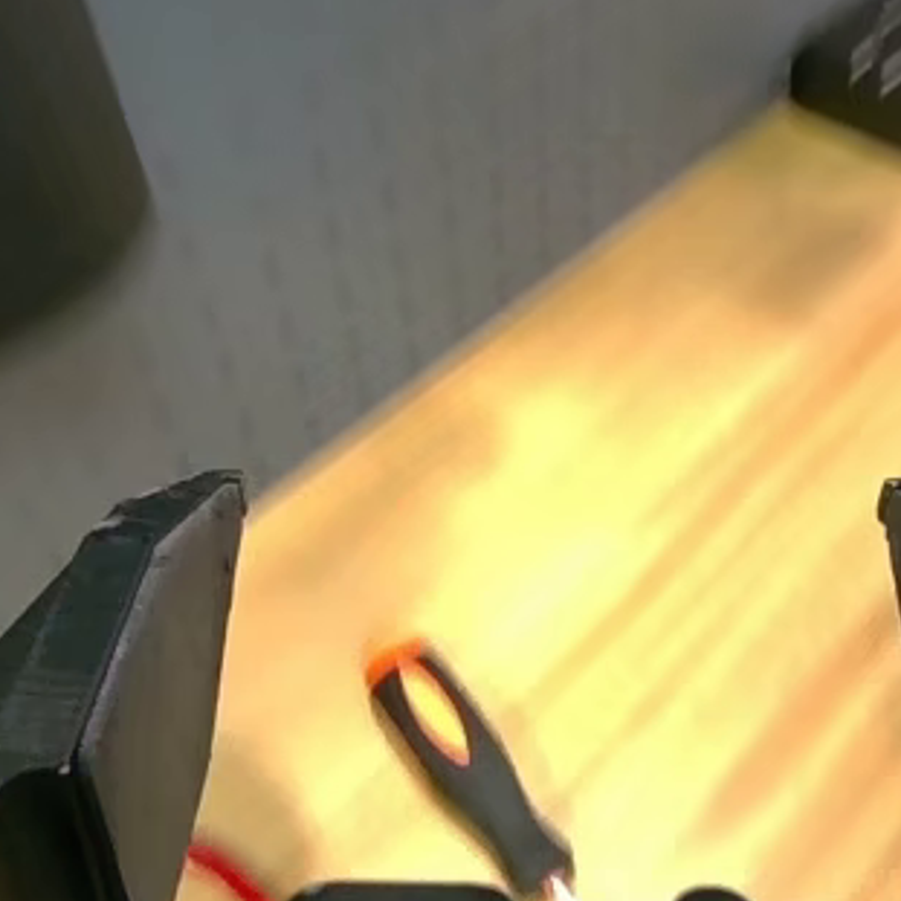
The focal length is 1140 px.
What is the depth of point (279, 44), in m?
0.303
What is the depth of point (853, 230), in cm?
46.6
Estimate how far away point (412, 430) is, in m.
0.417
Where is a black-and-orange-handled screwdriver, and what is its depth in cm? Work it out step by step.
Location: (421, 699)
Endpoints: (446, 808), (510, 762)
Span in the image = √((510 - 446)² + (808 - 762)²) = 79 px
Actual span ≈ 2.1 cm
Distance from the camera = focal length · actual span / span in the image = 1140 · 2.1 / 79 = 30.3 cm
